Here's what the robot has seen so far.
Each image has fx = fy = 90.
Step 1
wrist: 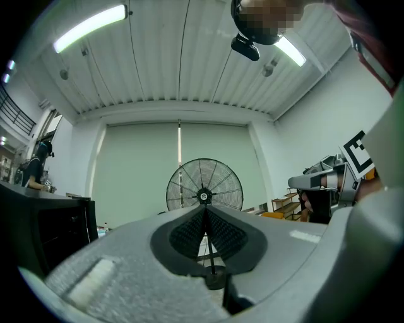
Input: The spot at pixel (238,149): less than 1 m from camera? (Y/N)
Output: N.
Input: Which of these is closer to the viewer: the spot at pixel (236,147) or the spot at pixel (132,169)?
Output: The spot at pixel (132,169) is closer.
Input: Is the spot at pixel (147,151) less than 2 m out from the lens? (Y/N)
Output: Y.
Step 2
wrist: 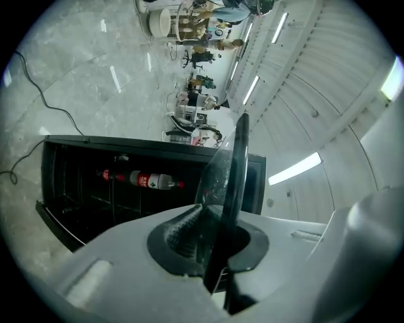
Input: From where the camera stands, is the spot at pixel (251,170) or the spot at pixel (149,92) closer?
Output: Pretty sure it's the spot at pixel (251,170).
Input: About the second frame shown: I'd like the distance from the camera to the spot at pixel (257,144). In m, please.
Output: Around 2.87 m.
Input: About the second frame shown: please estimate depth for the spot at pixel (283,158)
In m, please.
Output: It's 1.83 m away.
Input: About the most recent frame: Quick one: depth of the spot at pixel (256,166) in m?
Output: It's about 0.22 m away.
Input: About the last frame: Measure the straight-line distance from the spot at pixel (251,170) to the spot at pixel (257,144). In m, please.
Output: Looks like 3.17 m.
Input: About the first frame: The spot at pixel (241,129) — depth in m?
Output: I'd estimate 2.27 m.
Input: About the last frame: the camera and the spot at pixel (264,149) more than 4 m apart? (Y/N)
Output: N.
